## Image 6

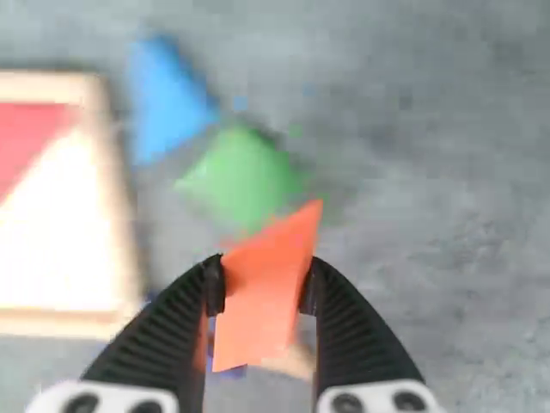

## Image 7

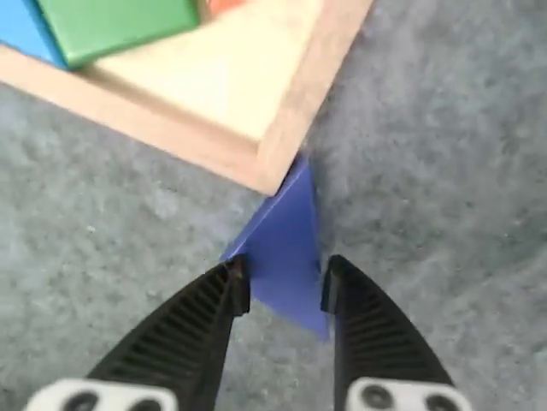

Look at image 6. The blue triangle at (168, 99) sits 14.2 centimetres from the camera.
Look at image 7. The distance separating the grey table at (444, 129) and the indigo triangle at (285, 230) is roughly 5.4 centimetres.
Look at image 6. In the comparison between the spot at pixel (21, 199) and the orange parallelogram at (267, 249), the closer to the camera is the orange parallelogram at (267, 249).
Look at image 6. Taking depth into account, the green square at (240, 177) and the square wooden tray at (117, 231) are 5.9 centimetres apart.
